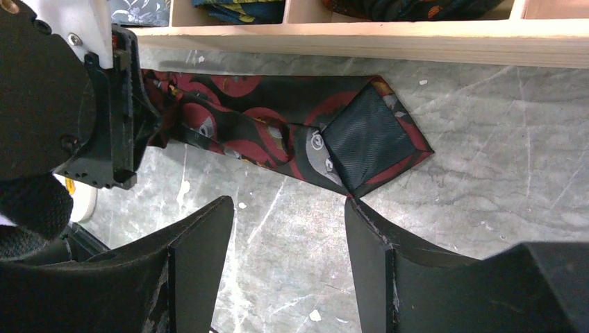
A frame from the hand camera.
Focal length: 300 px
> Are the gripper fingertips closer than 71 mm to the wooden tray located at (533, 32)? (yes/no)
No
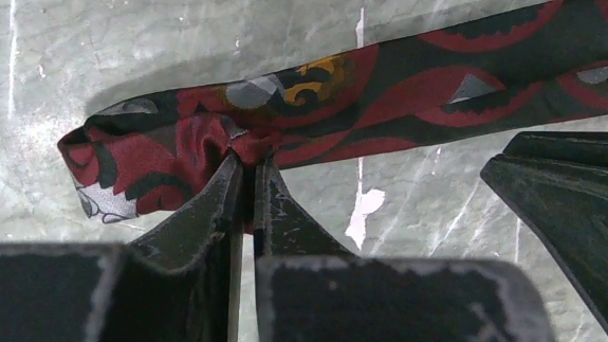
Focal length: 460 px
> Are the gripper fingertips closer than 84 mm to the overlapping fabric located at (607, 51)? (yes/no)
No
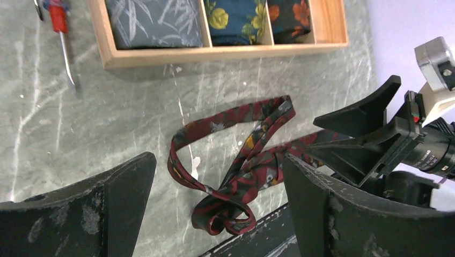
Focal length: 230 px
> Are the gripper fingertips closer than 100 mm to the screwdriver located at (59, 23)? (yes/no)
No
